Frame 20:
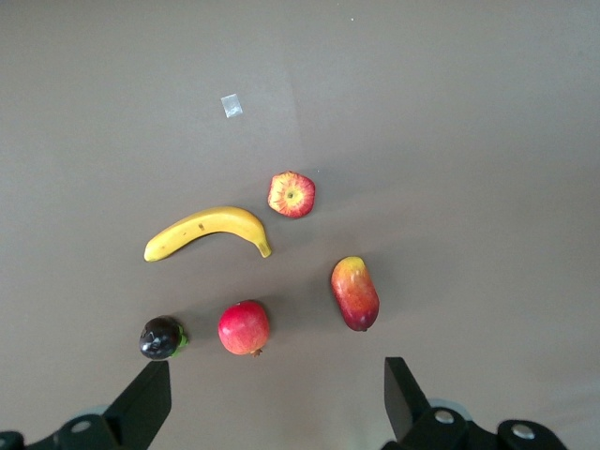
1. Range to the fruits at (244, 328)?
0.533 meters
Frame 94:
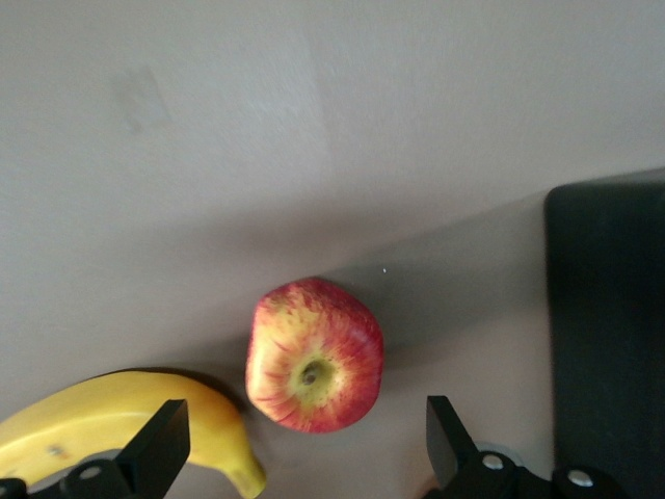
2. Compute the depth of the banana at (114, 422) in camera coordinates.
0.208 meters
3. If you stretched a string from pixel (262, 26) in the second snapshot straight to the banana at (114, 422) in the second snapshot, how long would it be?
0.218 meters
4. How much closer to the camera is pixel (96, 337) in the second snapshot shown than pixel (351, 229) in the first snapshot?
0.351 meters
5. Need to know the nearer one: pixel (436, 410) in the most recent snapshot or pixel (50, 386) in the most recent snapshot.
pixel (436, 410) in the most recent snapshot
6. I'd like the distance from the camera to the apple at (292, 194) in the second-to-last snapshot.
0.503 meters
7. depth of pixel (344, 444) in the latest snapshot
0.260 meters
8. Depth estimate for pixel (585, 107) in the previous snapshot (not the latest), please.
0.573 meters
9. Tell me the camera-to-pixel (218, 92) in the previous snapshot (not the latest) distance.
0.528 meters
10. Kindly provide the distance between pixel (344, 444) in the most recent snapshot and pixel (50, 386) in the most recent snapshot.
0.182 meters
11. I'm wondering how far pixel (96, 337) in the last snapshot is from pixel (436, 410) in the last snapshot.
0.198 meters
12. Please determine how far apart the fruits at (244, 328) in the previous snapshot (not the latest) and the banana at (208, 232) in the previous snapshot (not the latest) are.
0.151 meters
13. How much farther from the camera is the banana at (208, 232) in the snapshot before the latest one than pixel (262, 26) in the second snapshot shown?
0.327 meters
